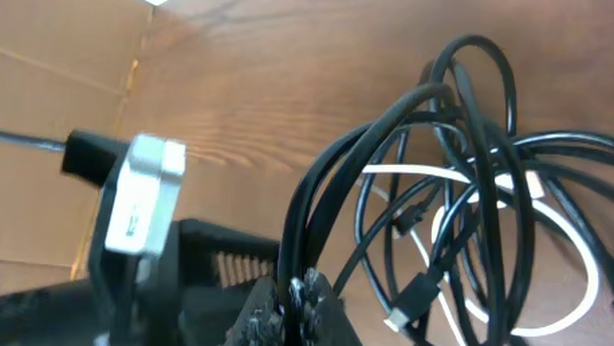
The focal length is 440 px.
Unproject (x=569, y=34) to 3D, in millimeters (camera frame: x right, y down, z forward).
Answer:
(192, -102, 326)

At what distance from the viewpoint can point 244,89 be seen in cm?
61.0

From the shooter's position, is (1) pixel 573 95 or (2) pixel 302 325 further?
(1) pixel 573 95

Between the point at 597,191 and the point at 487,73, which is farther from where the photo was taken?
the point at 487,73

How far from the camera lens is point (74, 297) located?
197 mm

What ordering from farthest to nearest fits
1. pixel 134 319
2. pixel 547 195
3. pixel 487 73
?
pixel 487 73, pixel 547 195, pixel 134 319

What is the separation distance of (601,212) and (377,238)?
0.557ft

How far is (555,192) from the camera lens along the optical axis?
0.288 m

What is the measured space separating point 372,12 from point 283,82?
0.141 metres

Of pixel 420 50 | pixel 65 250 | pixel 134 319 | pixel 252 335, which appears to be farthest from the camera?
pixel 65 250

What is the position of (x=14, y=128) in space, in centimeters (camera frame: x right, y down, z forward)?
(-55.8, -8.5, 78.8)

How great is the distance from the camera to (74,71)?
2.802ft

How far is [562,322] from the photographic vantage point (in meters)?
0.287

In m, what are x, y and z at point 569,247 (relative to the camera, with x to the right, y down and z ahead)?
(0.171, 0.048, 0.295)

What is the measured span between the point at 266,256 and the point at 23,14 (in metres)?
0.822

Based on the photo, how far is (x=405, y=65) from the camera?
1.391 feet

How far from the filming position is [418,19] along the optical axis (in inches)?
16.75

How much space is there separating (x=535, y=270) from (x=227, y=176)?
390 millimetres

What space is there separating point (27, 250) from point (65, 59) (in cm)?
38.7

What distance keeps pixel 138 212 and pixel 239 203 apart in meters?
0.383

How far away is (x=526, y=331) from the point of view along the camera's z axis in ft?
0.969

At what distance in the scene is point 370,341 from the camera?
1.240 ft

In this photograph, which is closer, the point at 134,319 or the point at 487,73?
the point at 134,319
